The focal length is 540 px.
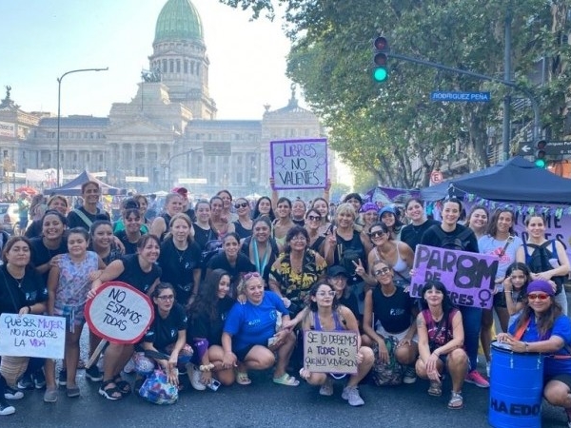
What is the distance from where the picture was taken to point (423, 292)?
5.14 m

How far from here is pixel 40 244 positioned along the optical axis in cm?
506

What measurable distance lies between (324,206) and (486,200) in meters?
3.53

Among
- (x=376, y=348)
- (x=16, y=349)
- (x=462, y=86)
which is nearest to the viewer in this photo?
(x=16, y=349)

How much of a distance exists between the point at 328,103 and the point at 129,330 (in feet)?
75.0

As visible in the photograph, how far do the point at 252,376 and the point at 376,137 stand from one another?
71.6ft

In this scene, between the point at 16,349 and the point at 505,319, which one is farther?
the point at 505,319

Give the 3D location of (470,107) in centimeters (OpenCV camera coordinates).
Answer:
(554, -318, 1622)

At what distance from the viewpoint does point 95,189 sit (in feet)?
22.2

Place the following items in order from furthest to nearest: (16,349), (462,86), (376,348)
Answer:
(462,86) → (376,348) → (16,349)

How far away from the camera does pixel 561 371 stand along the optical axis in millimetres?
4489

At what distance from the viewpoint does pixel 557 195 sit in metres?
8.56

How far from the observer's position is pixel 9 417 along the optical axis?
4.42m

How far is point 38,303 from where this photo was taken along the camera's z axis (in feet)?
15.5

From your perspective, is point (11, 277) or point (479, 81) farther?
point (479, 81)

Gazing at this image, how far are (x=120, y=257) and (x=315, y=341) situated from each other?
2.06 metres

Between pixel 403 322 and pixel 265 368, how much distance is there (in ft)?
4.67

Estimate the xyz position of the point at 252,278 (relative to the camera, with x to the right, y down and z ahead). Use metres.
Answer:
(-0.32, 0.63, 5.21)

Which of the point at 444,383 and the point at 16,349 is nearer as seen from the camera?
the point at 16,349

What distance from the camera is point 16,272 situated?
4610 millimetres

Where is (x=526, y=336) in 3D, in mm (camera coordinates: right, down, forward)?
(2007, 1018, 4524)

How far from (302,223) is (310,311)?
2826mm

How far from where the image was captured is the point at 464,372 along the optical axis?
486 centimetres
